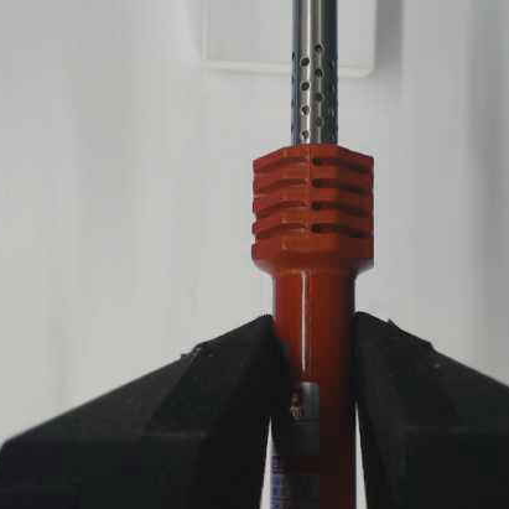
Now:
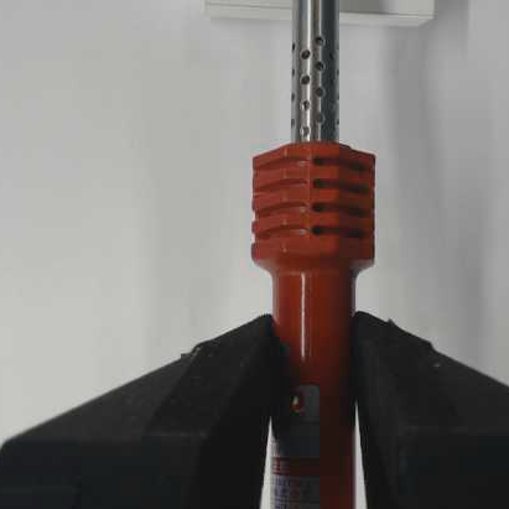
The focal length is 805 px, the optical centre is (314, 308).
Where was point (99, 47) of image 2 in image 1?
[132, 99]
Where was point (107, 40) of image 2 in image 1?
[137, 93]
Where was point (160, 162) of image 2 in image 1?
[175, 185]
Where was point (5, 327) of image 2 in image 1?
[52, 311]
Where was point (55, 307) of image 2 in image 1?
[91, 296]
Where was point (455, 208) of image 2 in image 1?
[400, 223]
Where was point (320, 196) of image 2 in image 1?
moved
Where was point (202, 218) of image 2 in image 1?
[206, 228]
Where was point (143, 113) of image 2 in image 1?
[163, 148]
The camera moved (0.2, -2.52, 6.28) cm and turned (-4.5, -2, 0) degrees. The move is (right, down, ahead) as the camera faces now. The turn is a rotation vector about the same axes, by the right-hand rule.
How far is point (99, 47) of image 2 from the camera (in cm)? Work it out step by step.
Match in image 1: (132, 99)
Lens distortion: small
Corrected for the turn = (132, 99) rotated by (4.5, 2, 0) degrees = (157, 32)
Shift in x = 157 - 99 = 58 px
Pixels from centre = 157 - 314 = -157 px
Depth = (focal length * move right - pixels from centre * move ahead) / shift = (805 * 0.2 - (-157) * 6.28) / 58 = (161 - (-985.96)) / 58 = 1146.96 / 58 = 19.8 cm
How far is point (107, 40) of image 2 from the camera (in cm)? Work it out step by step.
Match in image 1: (137, 93)
Lens distortion: small
Corrected for the turn = (137, 93) rotated by (4.5, 2, 0) degrees = (162, 25)
Shift in x = 162 - 107 = 55 px
Pixels from centre = 162 - 314 = -152 px
Depth = (focal length * move right - pixels from centre * move ahead) / shift = (805 * 0.2 - (-152) * 6.28) / 55 = (161 - (-954.56)) / 55 = 1115.56 / 55 = 20.3 cm
